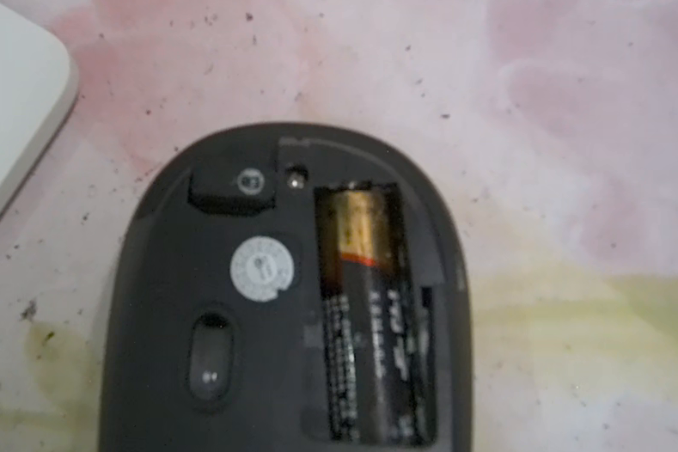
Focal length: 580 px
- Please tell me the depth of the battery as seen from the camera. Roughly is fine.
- Approximately 0.09 m
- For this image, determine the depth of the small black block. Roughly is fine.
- Approximately 0.10 m
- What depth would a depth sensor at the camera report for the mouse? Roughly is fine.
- Approximately 0.08 m
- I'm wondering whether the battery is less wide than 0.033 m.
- Yes
